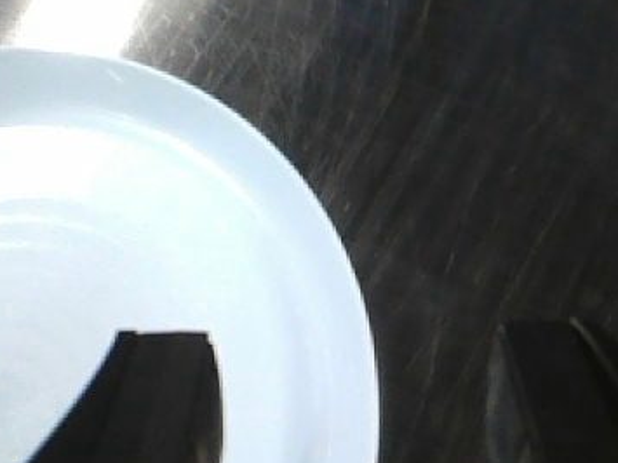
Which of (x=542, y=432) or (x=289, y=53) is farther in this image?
(x=289, y=53)

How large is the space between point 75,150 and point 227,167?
42mm

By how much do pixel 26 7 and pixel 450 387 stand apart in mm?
164

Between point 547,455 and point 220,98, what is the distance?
179 mm

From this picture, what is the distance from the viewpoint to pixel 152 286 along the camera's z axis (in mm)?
232

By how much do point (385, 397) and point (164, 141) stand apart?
9.2cm

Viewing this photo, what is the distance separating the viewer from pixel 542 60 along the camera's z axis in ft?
0.825

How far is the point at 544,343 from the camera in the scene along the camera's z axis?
0.105m

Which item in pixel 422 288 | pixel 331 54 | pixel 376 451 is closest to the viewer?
pixel 376 451

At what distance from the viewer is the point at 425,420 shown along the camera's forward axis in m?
0.222

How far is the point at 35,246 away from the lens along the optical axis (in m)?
0.234

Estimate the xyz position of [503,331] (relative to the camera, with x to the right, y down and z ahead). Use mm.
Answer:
(24, 12, 108)

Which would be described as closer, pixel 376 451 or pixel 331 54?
pixel 376 451

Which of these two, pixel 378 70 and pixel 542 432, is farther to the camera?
pixel 378 70

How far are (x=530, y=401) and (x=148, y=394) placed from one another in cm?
4.2

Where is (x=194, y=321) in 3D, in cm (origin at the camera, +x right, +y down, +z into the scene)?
(-3.0, 2.3, 23.0)

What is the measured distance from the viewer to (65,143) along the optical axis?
9.52 inches

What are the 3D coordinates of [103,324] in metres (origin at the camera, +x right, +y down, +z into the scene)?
(-0.053, 0.024, 0.229)

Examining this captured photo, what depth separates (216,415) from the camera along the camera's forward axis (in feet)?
0.360

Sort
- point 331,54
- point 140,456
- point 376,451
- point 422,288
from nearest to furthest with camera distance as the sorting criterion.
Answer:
point 140,456, point 376,451, point 422,288, point 331,54

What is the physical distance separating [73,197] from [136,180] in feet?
0.056

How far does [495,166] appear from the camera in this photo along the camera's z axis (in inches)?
9.51

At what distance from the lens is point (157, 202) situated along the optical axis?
238mm
